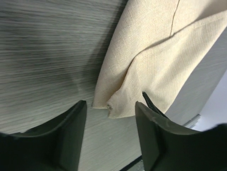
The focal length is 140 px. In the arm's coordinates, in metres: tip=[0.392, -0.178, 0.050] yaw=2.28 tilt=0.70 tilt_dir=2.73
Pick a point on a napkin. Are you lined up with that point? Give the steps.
Napkin: pixel (156, 49)
Spot straight below the gripper: (98, 92)
Error right in the image ≈ 0.098 m
Error up in the image ≈ 0.032 m
Image right, in the arm's axes = (cos(yaw), sin(yaw)) = (cos(2.28), sin(2.28)) = (-0.651, 0.759)
Image up, in the arm's axes = (-sin(yaw), cos(yaw)) = (-0.759, -0.651)
Move = error right × image right + error up × image up = 0.098 × (-0.651, 0.759) + 0.032 × (-0.759, -0.651) = (-0.088, 0.054) m
New position = tip + move = (0.392, -0.178) + (-0.088, 0.054) = (0.304, -0.124) m
Length of the move = √((-0.088)² + 0.054²) = 0.103 m
Lined up (within 0.02 m)? 0.103 ≥ 0.02, so no
